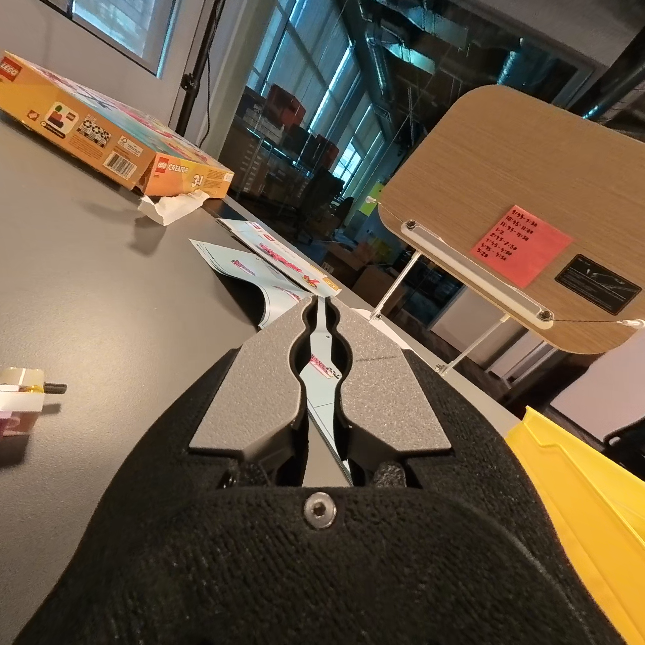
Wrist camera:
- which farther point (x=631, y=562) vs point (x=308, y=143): point (x=308, y=143)
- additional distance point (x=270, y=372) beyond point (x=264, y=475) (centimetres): 2.8
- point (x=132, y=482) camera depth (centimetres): 5.8
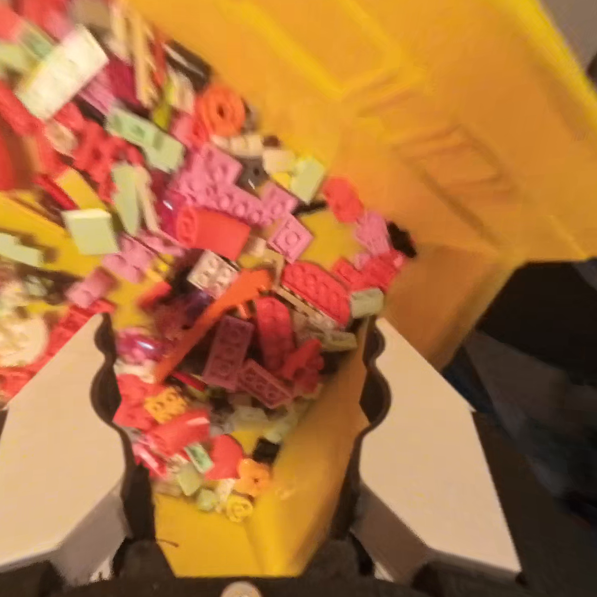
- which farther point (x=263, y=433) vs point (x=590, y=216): point (x=263, y=433)
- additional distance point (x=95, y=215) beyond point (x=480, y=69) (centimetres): 3.8
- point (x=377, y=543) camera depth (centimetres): 6.7
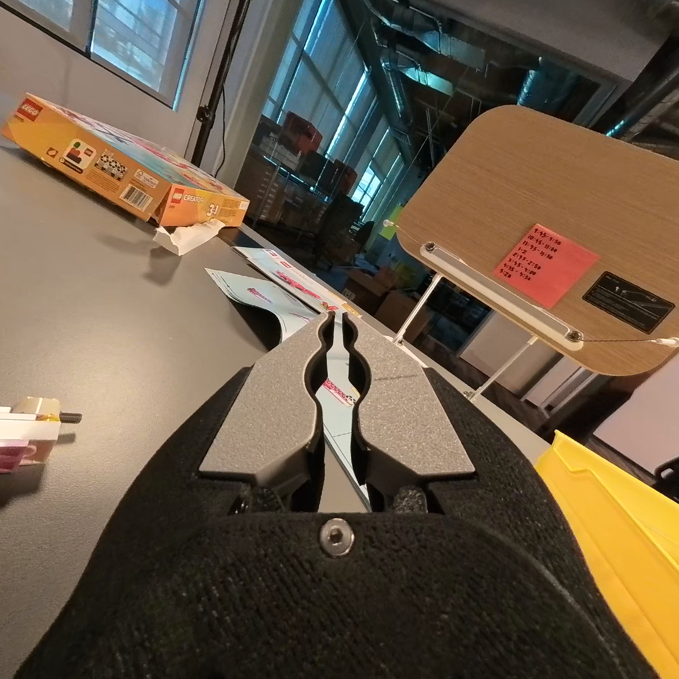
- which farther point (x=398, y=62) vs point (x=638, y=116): point (x=398, y=62)
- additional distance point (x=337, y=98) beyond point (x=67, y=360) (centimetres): 428.4
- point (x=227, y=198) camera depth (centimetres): 50.8
